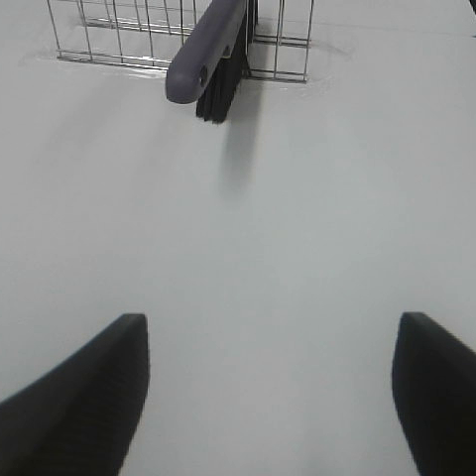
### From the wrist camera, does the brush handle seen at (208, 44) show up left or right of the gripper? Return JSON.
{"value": "left"}

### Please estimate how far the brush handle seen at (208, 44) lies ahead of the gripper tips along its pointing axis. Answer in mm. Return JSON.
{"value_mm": 330}

